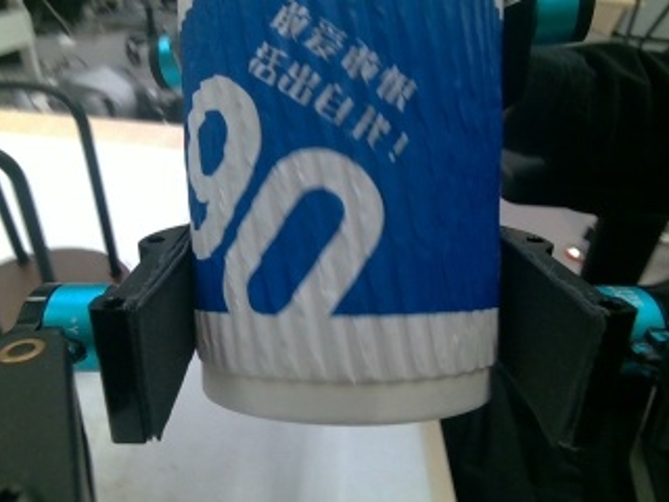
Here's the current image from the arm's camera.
I want to know how far the point at (266, 461) is from the camera.
roughly 8.5 in
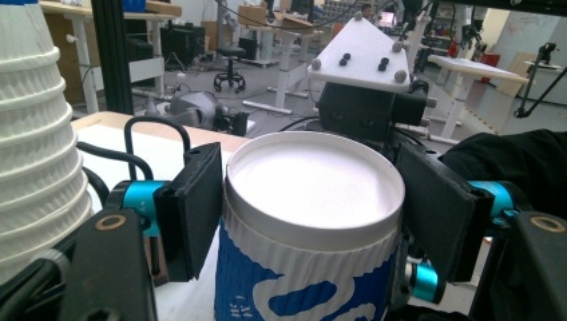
I want to know how far the point at (367, 27) is from the camera.
roughly 7.0 in
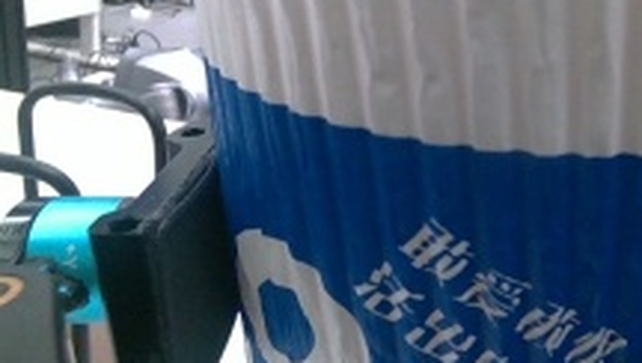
I want to know how far the point at (625, 168) is from the camera.
roughly 2.2 in
